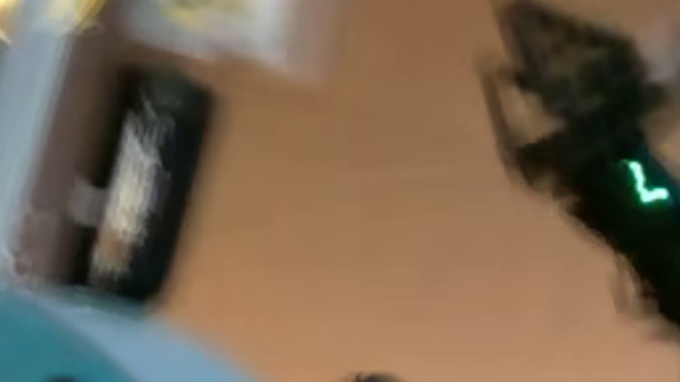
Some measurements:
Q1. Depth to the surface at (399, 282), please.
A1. 1062mm from the camera.

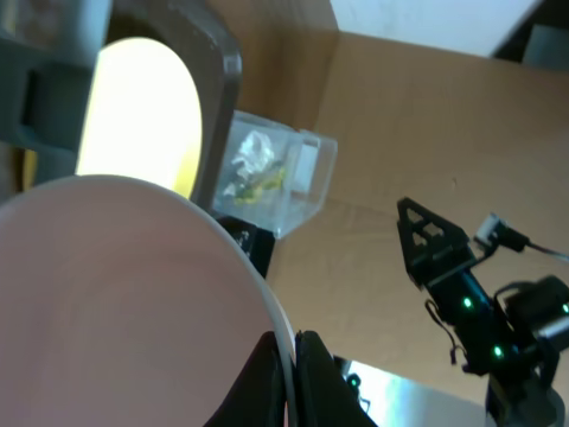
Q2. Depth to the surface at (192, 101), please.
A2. 343mm from the camera.

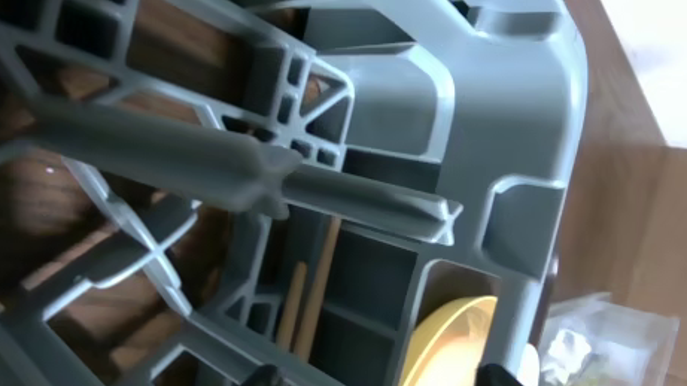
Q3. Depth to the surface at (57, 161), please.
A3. 128mm from the camera.

